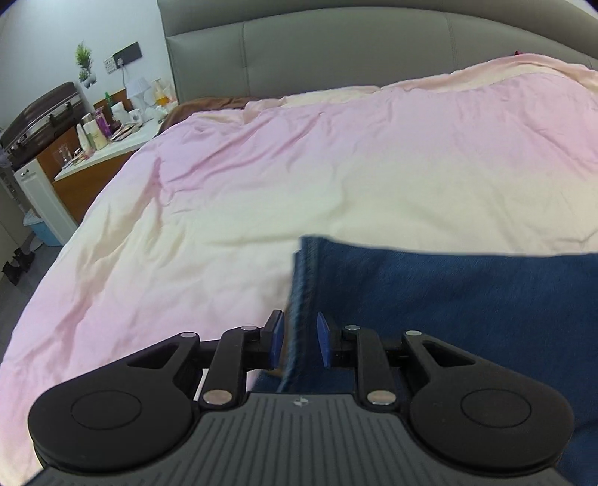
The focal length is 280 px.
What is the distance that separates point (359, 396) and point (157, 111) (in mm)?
1199

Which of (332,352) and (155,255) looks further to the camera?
(155,255)

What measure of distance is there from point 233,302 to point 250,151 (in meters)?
0.291

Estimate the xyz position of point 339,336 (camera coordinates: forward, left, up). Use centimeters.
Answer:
(10.4, -1.4, -3.4)

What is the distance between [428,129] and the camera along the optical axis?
0.416 meters

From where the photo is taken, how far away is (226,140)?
0.486 m

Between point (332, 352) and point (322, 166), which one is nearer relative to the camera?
point (332, 352)

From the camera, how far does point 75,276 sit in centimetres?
30.3

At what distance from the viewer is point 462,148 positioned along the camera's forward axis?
37.3 cm

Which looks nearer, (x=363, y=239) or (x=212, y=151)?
(x=363, y=239)

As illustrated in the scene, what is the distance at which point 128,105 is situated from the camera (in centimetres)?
100.4

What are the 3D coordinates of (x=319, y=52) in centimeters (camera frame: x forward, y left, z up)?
(64.3, -4.6, 55.3)

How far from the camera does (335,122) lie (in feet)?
1.558

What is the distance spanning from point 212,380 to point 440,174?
0.377m

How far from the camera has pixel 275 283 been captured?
274 mm

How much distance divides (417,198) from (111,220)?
0.464m

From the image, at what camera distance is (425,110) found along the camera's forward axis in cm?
45.7
